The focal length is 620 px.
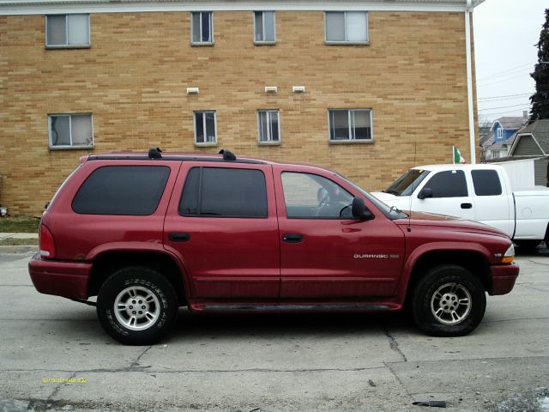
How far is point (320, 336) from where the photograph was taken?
6484 millimetres

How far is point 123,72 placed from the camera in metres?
19.8

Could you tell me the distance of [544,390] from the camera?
4.80 meters

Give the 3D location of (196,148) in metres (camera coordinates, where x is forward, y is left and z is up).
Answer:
(19.92, 2.51, 1.85)

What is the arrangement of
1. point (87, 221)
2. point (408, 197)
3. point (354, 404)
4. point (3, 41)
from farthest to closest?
point (3, 41) > point (408, 197) > point (87, 221) > point (354, 404)

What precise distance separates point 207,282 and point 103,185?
1423mm

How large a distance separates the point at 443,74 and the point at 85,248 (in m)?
17.0

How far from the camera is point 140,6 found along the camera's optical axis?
1973 centimetres

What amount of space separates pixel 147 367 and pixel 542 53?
54521mm

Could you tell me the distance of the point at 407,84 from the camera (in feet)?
66.9

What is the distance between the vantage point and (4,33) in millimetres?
19750

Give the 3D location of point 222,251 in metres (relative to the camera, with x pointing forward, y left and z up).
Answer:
(6.03, 0.50, -0.44)

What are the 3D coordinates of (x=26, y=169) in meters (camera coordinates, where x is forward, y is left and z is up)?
(19.91, 7.93, 1.16)

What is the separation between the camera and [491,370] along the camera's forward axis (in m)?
5.34

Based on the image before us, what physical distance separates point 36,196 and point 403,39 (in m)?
12.9

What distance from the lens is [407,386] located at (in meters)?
4.96

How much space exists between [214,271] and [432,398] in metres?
2.37

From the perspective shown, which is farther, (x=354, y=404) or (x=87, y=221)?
(x=87, y=221)

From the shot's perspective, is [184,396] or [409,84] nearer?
[184,396]

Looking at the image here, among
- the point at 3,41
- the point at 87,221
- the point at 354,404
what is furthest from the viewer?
the point at 3,41

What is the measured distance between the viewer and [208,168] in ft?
20.7

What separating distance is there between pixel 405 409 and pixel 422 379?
2.15 feet

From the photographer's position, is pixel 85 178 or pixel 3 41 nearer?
pixel 85 178
